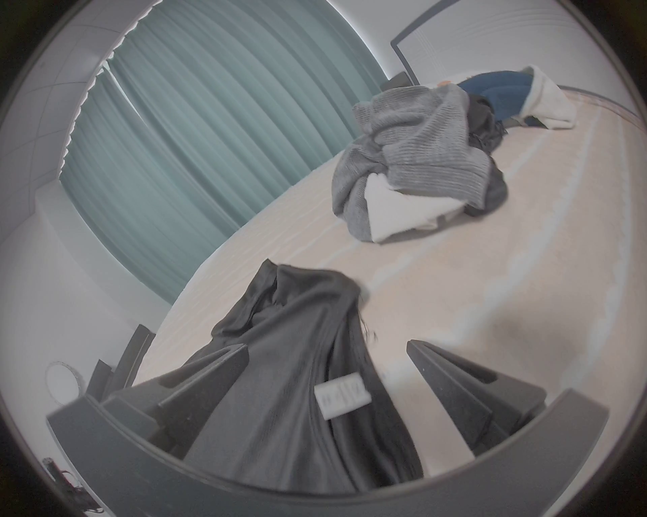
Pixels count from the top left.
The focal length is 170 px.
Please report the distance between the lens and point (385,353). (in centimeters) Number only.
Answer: 10.8
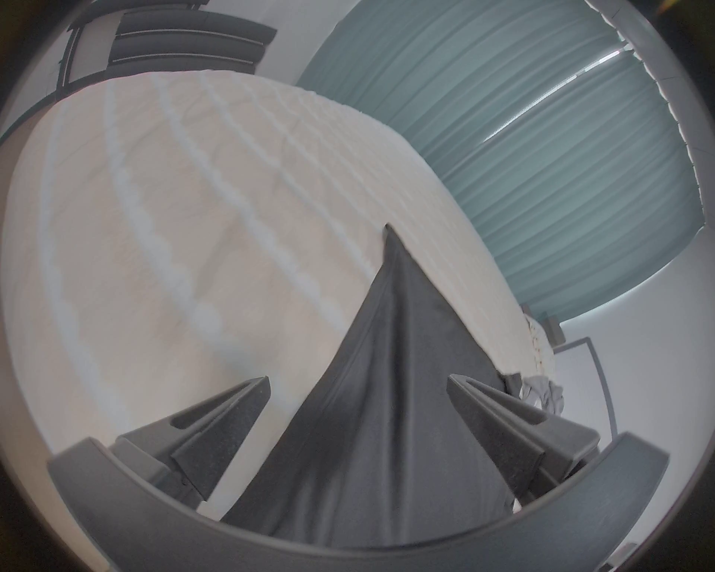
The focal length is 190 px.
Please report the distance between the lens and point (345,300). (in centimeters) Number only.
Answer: 17.6
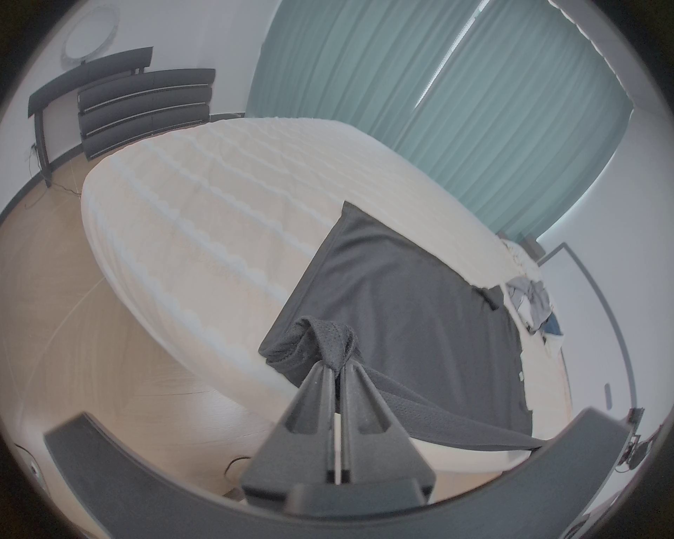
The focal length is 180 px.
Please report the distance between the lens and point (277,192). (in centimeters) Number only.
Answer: 28.8
